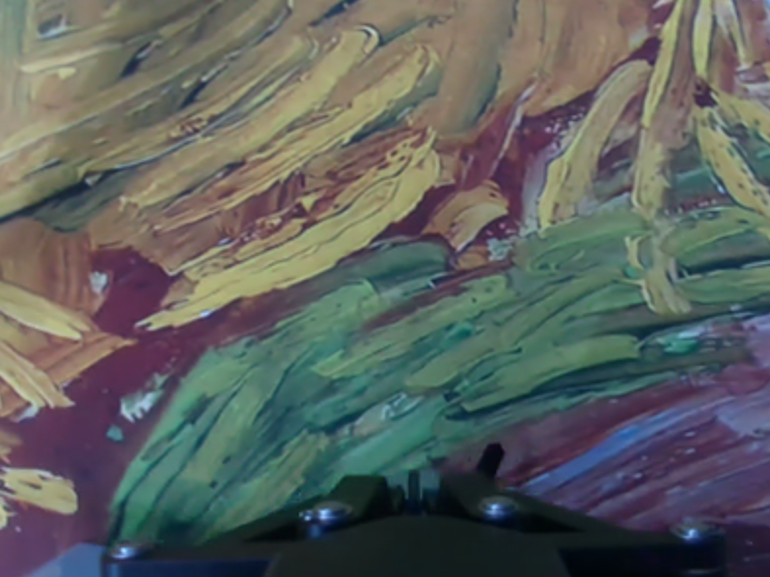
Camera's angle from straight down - 2 degrees
